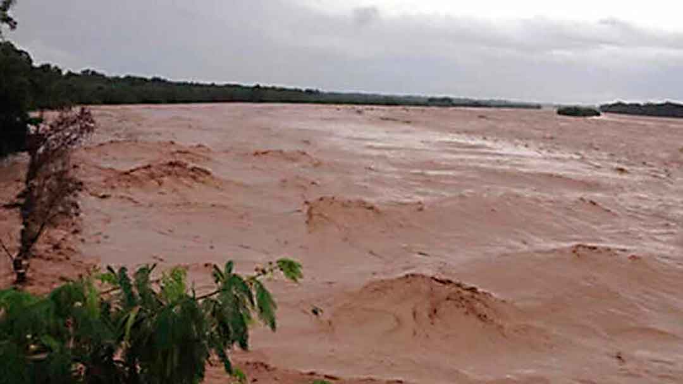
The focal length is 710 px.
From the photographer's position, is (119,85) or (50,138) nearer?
(50,138)

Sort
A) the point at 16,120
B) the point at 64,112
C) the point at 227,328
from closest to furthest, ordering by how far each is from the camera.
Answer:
the point at 227,328 → the point at 64,112 → the point at 16,120

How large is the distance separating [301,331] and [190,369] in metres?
3.03

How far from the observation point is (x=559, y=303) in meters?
6.17

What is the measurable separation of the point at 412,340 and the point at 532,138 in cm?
1797

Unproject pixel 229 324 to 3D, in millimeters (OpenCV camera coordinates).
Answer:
(-375, 442, 2383)

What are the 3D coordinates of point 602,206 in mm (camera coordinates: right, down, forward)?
(3916, 214, 10719)

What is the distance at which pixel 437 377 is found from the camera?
462cm

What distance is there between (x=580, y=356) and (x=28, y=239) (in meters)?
4.64

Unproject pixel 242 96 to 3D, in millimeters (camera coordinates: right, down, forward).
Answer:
(-5606, -5427, 40438)

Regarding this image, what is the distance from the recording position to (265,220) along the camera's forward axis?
8648 mm

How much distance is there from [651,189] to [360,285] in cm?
874

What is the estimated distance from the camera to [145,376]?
2.33 meters

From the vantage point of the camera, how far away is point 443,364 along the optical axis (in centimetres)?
486

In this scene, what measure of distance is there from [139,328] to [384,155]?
41.8ft

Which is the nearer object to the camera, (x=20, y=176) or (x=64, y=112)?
(x=64, y=112)

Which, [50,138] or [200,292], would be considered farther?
[50,138]

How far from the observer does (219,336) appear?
238cm

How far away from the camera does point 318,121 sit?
2350 centimetres

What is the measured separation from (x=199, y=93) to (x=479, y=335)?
34074 millimetres

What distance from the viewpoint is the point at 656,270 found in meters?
7.39

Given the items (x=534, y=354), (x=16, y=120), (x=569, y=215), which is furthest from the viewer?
(x=16, y=120)

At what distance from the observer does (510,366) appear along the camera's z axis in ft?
16.1
